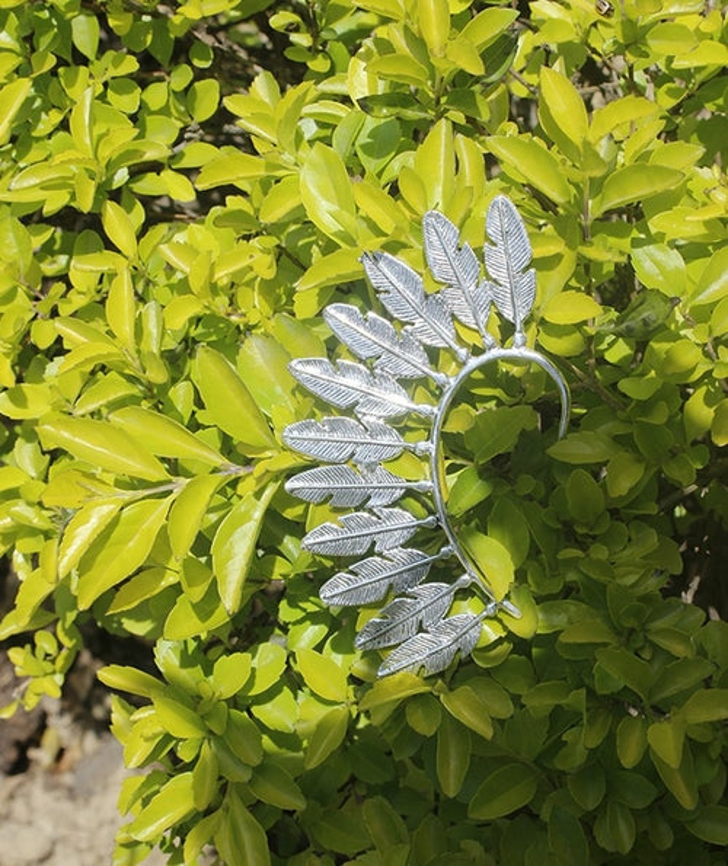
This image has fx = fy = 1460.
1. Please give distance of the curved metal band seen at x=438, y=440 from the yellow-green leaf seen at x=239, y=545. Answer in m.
roughly 0.048 m
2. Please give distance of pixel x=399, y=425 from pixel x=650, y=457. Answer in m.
roughly 0.059 m
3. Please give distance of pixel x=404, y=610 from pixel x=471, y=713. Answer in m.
roughly 0.027 m
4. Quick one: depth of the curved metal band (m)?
roughly 0.310 m
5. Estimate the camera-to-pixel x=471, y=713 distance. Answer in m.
roughly 0.316 m
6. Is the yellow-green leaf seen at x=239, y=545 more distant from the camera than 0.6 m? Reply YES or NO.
NO
